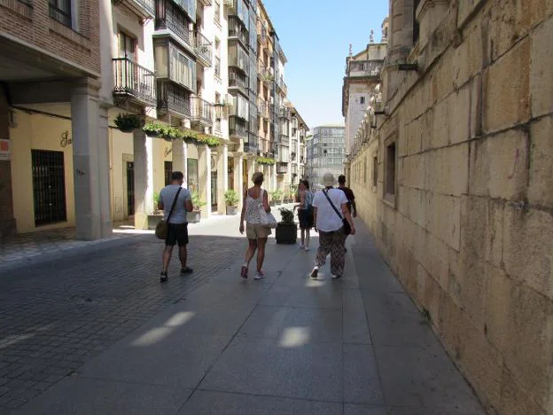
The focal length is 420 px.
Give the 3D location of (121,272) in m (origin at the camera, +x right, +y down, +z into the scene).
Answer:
(-2.76, 1.16, 7.44)

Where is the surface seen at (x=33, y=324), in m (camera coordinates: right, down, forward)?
(-2.70, 1.29, 4.62)

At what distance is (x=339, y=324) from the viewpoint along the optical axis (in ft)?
15.2

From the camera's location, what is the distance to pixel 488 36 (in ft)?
9.55

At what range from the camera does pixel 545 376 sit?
80.2 inches

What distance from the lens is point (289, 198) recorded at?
45.2 meters

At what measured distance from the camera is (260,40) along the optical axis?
35.9 m

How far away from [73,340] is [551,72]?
14.7 feet

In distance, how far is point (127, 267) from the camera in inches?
313

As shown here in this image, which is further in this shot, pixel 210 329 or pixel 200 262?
pixel 200 262

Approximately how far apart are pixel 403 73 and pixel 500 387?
6.59 meters

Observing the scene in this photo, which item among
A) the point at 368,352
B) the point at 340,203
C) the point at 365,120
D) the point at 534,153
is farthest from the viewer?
the point at 365,120

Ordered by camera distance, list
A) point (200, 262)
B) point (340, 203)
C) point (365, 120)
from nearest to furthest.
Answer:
point (340, 203), point (200, 262), point (365, 120)

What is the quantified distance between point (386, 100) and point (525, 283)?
7098mm

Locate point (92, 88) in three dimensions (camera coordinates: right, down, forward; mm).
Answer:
(-5026, -3258, 11383)

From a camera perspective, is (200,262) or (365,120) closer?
(200,262)

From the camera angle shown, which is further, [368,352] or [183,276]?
[183,276]

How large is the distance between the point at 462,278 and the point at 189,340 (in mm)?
2614

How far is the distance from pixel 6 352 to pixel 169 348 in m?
1.48

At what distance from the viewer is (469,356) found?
10.5ft

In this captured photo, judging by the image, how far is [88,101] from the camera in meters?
11.2

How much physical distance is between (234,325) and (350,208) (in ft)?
19.1

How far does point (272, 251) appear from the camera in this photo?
9836 millimetres
